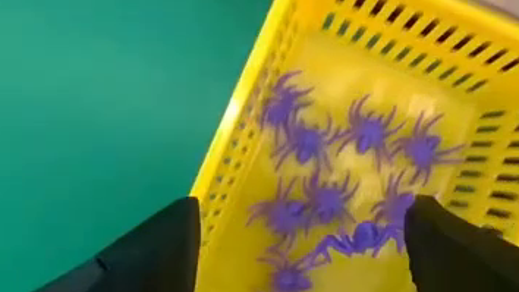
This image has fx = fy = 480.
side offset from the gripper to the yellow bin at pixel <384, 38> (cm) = right 3.9
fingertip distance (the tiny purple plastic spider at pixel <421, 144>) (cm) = 11.8
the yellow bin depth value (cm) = 19.5
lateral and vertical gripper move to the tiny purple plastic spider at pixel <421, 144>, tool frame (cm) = right 5.9, then down 2.1
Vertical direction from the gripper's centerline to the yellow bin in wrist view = up
